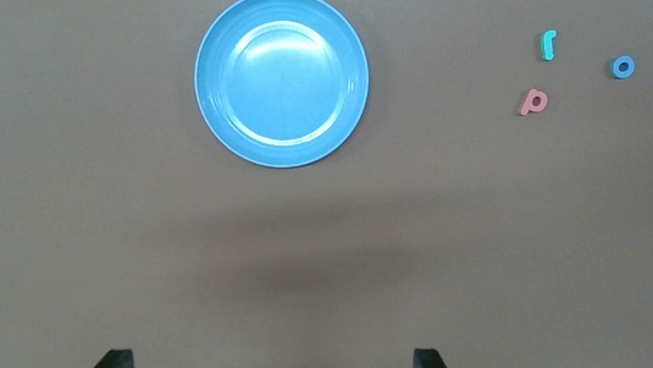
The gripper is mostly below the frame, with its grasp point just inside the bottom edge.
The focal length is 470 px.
The camera is separated from the blue plate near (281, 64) by 552 mm.
In the eye-in-hand camera, the up/down gap between the gripper's aim and the blue plate is 163 mm up.
